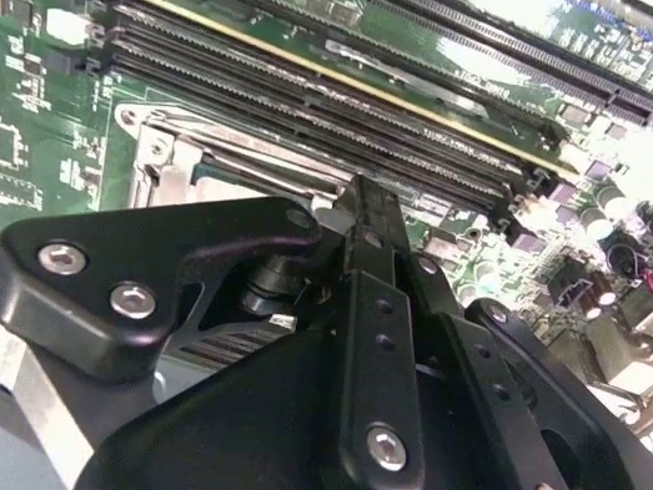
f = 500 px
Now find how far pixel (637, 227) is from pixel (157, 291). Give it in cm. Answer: 16.8
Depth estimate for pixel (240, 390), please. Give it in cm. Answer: 7.1
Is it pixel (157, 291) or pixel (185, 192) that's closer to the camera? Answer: pixel (157, 291)
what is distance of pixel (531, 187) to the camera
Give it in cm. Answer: 15.4
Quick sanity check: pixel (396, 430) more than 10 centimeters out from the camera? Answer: No
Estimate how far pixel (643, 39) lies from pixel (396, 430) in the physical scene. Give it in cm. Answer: 13.5
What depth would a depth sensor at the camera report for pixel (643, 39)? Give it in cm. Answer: 13.6
